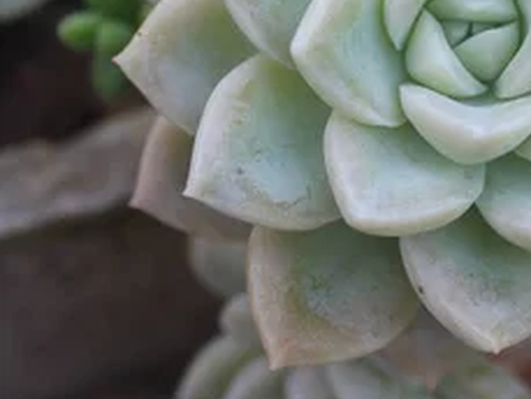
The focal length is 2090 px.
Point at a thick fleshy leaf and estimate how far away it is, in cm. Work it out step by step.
Position in the image: (263, 151)
Edges: (242, 63), (281, 230)
Size in pixels = √((281 - 242)² + (230 - 63)²) = 171 px
Physical size ≈ 2.4 cm
Depth = focal length × physical size / size in pixels = 2090 × 2.4 / 171 = 29.3 cm
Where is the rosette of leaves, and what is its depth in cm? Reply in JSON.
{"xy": [457, 31], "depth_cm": 29.9}
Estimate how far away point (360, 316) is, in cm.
30.3
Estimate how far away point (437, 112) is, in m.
0.286
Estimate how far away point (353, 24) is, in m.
0.292
